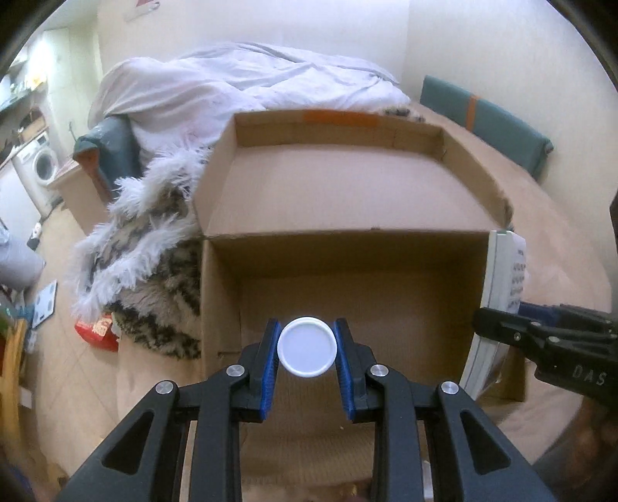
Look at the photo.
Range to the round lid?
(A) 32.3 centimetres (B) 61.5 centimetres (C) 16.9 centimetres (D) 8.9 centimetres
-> (D)
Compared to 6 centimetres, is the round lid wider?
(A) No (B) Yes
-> (A)
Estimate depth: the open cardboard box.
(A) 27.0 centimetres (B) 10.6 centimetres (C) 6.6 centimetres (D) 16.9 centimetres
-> (D)
